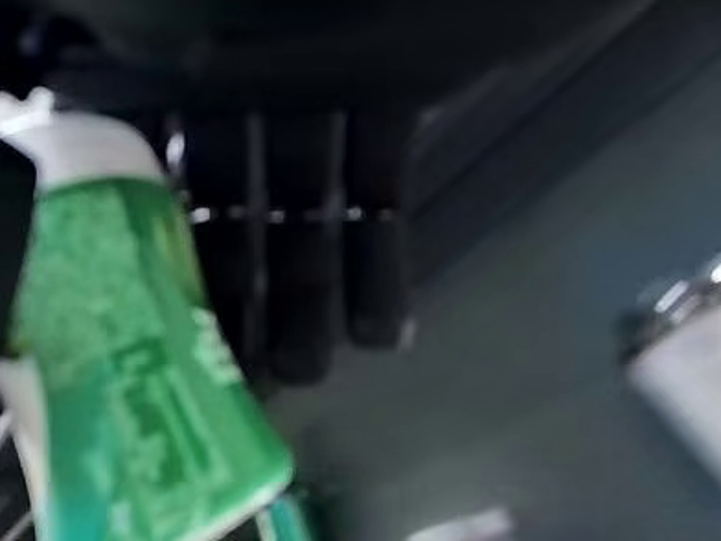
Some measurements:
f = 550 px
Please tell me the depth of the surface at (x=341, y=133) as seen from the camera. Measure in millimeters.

109

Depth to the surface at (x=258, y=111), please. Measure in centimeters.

9.0

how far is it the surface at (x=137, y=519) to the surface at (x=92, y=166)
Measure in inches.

1.9

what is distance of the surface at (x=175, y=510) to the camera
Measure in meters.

0.071

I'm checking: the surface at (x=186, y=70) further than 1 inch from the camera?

yes

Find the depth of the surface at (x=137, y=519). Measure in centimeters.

7.0

